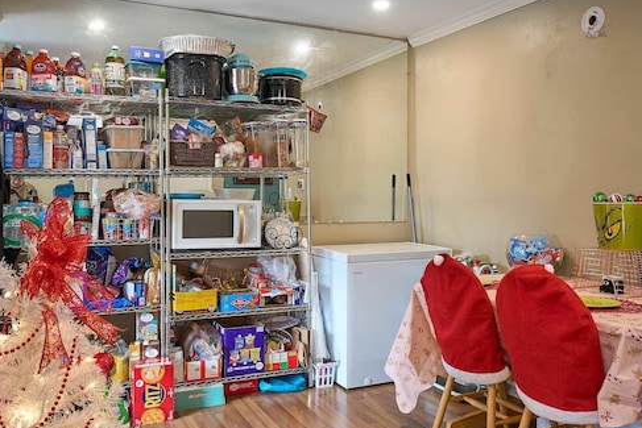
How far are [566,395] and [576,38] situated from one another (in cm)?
207

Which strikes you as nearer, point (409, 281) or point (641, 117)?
point (641, 117)

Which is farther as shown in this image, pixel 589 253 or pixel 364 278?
pixel 364 278

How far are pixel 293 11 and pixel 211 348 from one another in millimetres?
2296

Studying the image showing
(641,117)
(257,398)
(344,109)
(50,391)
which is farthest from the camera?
(344,109)

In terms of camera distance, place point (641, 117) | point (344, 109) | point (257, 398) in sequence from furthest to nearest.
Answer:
1. point (344, 109)
2. point (257, 398)
3. point (641, 117)

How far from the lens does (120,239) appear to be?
10.4 ft

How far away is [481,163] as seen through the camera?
3789 millimetres

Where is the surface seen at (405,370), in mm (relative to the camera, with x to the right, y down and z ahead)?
(421, 783, 2757)

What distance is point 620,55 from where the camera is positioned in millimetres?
2904

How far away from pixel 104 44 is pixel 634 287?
3284 mm

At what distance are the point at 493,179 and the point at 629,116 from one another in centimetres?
98

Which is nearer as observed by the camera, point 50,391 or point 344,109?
point 50,391

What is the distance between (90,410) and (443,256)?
155cm

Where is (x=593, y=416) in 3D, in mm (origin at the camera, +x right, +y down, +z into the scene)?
(981, 730, 1994)

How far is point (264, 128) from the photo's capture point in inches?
144

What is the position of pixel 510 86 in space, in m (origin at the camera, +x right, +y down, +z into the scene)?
(1.22, -0.82, 3.56)

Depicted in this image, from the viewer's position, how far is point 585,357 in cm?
197

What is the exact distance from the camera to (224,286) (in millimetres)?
3610

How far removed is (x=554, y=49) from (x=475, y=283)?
168 cm

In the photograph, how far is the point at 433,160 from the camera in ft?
13.9

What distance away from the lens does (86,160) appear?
313cm

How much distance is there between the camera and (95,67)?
10.3ft
